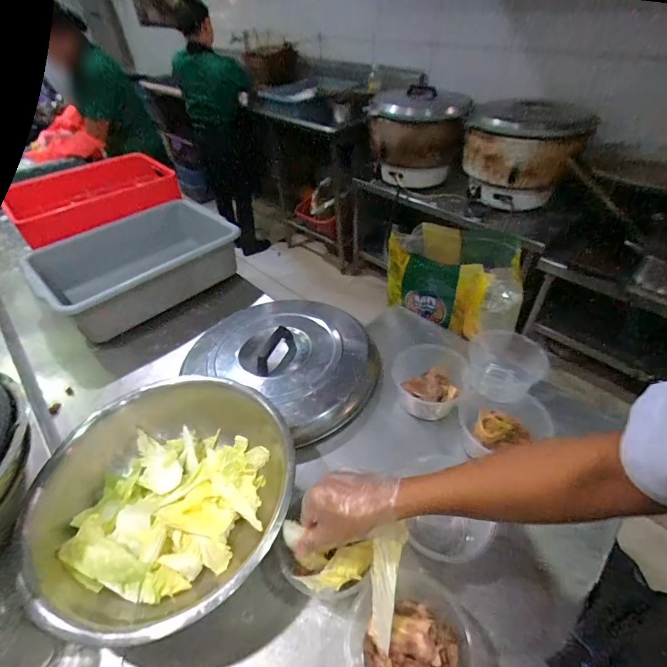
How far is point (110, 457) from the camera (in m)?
0.506
